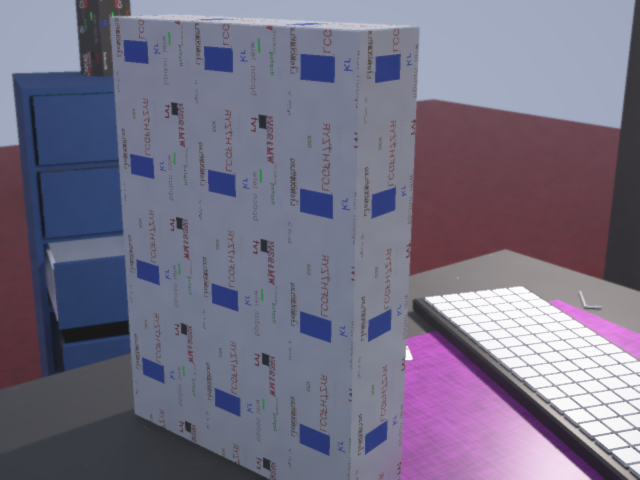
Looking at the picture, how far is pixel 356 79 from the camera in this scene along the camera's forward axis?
451mm

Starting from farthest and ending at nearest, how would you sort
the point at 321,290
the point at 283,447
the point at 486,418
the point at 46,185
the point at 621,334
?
the point at 46,185 > the point at 621,334 > the point at 486,418 > the point at 283,447 > the point at 321,290

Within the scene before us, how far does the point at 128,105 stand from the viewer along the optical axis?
0.575 m

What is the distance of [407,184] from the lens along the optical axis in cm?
50.9

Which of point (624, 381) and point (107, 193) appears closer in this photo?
point (624, 381)

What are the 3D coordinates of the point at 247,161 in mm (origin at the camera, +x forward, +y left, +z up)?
(516, 44, 48)

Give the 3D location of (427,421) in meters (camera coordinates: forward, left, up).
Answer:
(0.649, -0.082, -0.139)

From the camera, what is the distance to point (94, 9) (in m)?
1.713

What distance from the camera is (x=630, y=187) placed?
244.5 cm

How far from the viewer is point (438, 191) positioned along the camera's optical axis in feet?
12.710

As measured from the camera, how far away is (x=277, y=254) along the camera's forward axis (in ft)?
1.700

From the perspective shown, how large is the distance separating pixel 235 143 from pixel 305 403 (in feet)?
0.552

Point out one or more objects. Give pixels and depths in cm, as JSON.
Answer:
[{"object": "box", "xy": [269, 235], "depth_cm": 51.9}]

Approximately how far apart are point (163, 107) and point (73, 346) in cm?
108.9

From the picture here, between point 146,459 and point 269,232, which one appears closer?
point 269,232

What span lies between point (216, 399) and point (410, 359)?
22.4cm

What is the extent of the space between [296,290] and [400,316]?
0.070 metres

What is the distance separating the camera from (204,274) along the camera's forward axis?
565 mm
